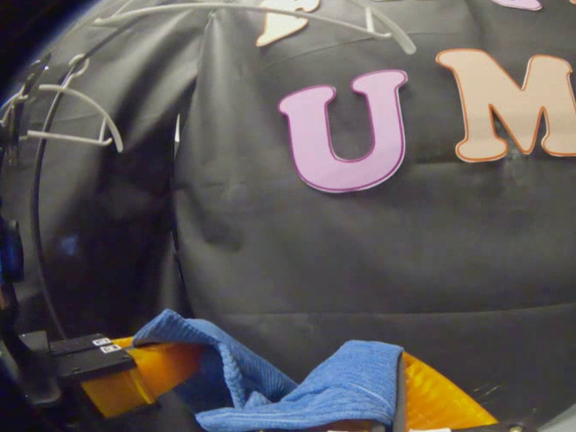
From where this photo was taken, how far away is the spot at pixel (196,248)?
63.5 centimeters
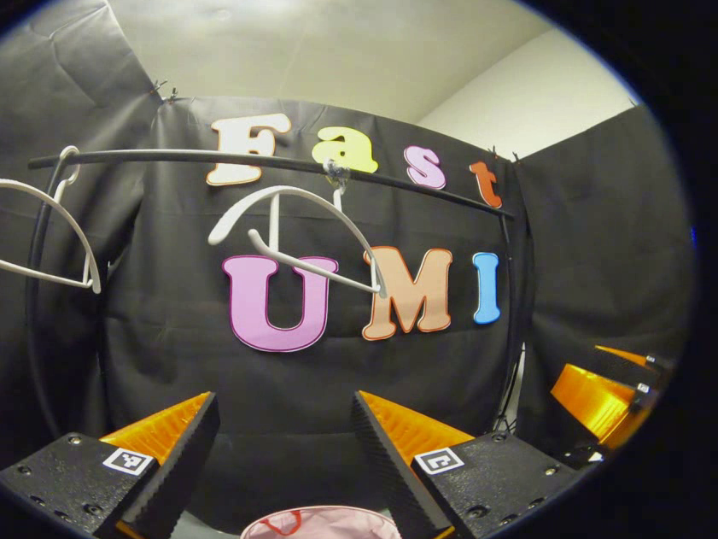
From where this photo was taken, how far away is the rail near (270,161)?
29.7 centimeters
